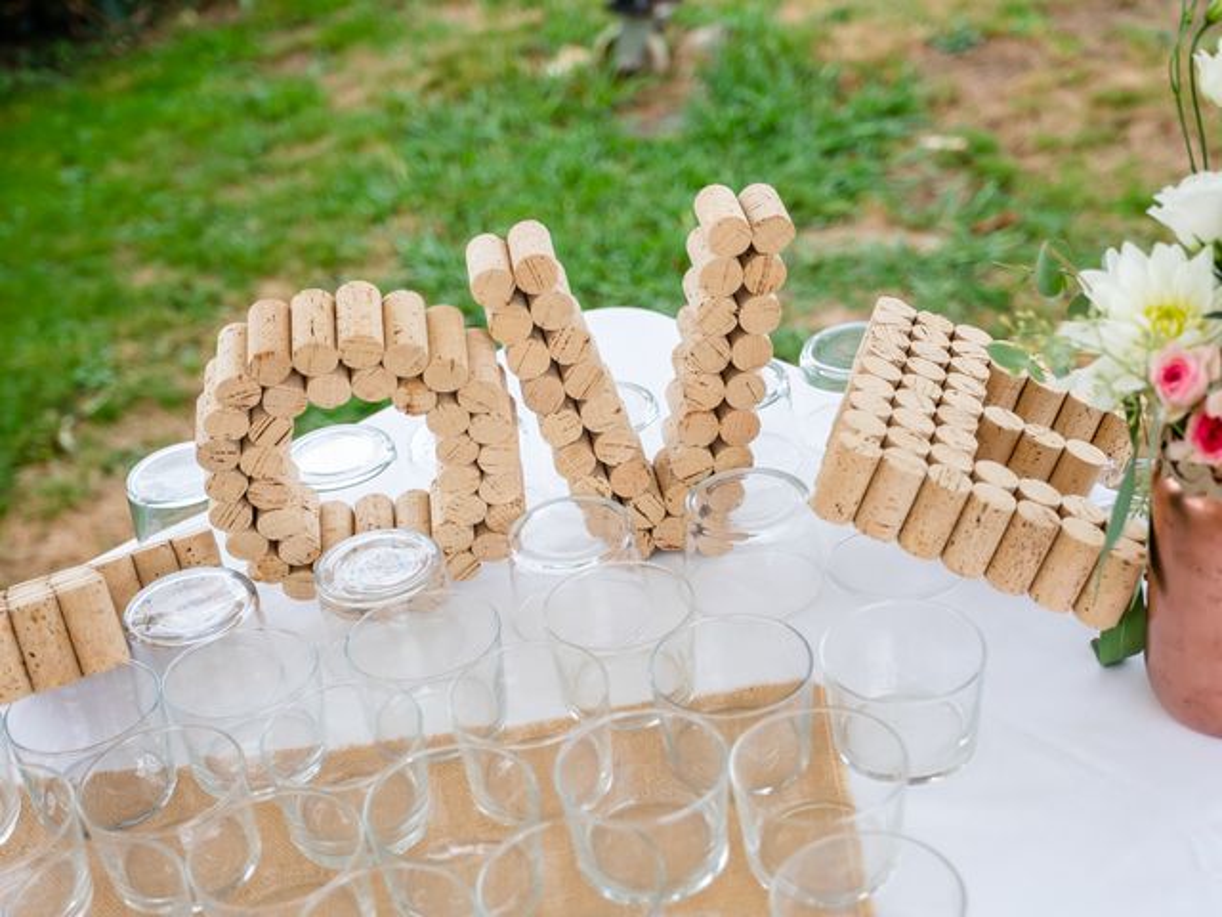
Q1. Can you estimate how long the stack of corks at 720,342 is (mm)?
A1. ~170 mm

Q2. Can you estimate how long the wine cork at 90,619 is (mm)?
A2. ~46 mm

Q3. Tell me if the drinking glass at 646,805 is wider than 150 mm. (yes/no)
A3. no

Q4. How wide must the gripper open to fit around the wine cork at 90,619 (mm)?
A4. ~24 mm

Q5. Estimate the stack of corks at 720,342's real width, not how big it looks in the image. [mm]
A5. ~41 mm

